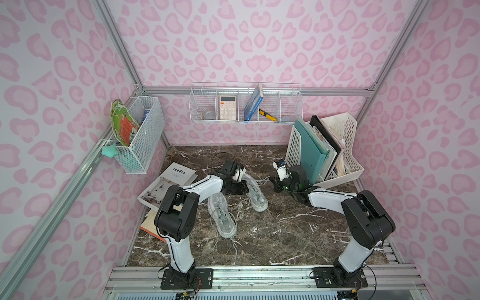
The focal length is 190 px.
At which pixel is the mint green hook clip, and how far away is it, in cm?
(110, 151), 63.9 cm
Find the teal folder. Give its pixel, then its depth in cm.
(314, 152), 78.5 cm
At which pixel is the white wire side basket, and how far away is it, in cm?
(137, 158), 74.5 cm
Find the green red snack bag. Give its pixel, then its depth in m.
(124, 125), 0.766 m
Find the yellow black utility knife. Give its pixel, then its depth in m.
(269, 116), 0.992 m
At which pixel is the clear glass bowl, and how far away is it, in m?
(208, 115), 0.946 m
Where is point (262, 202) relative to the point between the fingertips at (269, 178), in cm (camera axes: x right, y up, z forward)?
-3.7, -11.2, -3.1
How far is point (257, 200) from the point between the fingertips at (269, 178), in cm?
12.5
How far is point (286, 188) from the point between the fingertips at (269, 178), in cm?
13.4
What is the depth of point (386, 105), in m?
0.935
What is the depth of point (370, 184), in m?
1.043
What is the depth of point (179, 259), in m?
0.586
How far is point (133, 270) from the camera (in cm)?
78.5
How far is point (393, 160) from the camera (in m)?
0.891
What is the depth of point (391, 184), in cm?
90.1
